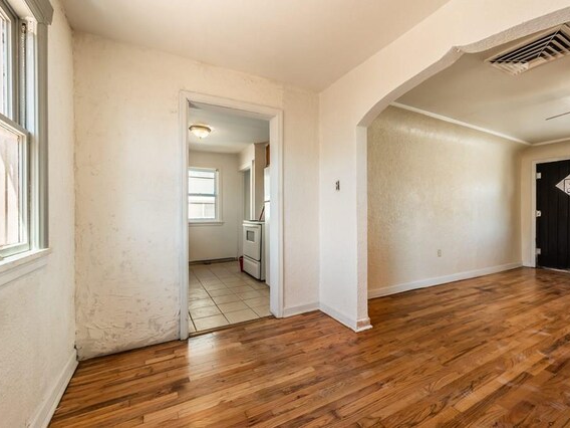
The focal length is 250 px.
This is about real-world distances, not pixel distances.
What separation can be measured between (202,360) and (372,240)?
7.73ft

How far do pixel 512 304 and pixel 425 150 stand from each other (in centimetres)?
227

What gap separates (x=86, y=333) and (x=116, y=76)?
202cm

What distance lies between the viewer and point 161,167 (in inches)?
87.2

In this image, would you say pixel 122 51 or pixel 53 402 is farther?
pixel 122 51

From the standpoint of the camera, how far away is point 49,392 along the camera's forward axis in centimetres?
146

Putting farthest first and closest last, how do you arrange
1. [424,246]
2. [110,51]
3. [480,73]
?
[424,246] → [480,73] → [110,51]

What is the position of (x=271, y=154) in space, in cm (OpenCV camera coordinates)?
(-14, -66, 282)

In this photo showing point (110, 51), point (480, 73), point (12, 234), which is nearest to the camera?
point (12, 234)

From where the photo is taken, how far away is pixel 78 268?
6.47 feet

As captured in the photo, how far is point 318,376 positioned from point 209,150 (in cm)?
503

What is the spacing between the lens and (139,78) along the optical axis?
215cm

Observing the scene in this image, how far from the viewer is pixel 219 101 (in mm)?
2426

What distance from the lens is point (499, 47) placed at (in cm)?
204

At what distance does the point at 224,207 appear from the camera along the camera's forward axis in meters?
6.02

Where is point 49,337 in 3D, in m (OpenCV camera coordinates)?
(-1.33, 0.70, 1.48)

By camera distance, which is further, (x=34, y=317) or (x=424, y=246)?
(x=424, y=246)

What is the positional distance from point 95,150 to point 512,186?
669cm

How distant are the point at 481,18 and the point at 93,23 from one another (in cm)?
257

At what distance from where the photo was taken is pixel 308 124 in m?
2.86

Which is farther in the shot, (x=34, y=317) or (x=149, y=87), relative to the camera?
(x=149, y=87)

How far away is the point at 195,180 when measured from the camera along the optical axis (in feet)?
19.2

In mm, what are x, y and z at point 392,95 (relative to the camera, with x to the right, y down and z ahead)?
(918, -999, 2135)
